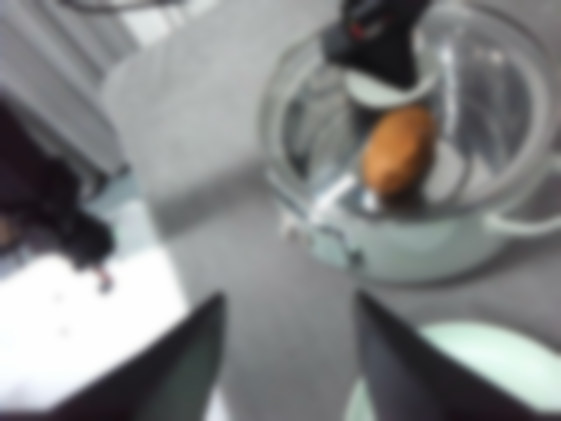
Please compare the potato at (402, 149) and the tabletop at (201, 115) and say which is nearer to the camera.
the potato

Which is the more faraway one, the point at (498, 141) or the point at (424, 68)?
the point at (498, 141)

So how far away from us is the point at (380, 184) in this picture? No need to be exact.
~365 mm

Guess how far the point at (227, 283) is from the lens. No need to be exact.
~449 mm

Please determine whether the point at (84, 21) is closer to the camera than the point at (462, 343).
no

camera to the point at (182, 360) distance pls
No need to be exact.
~85 mm

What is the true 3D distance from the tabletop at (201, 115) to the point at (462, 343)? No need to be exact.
~462 mm

